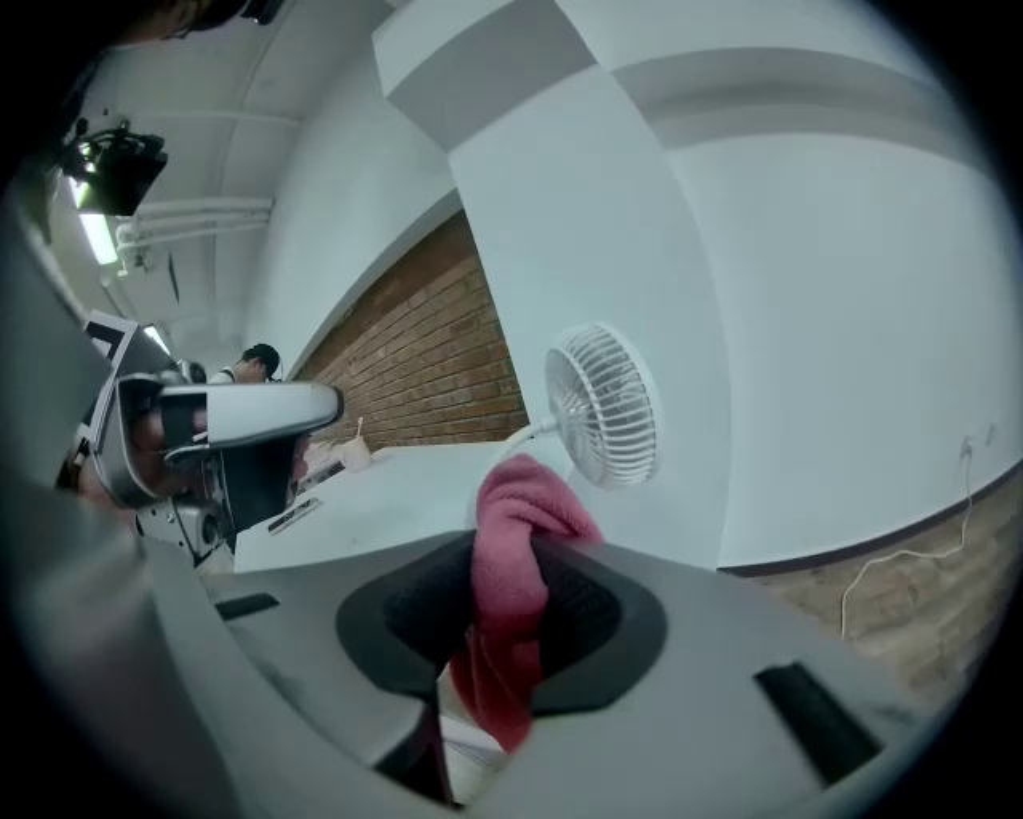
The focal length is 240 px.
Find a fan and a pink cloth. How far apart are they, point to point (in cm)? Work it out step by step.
Fan: at (606, 405), depth ≈ 15.1 cm
Pink cloth: at (520, 504), depth ≈ 9.9 cm
Difference across the image ≈ 7.3 cm
Depth difference = 15.1 − 9.9 = 5.2 cm
Total distance = √(difference across the image² + depth difference²) = √(7.3² + 5.2²) = 9.0 cm
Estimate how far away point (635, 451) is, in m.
0.149
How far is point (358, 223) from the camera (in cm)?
67.7
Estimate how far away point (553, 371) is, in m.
0.193
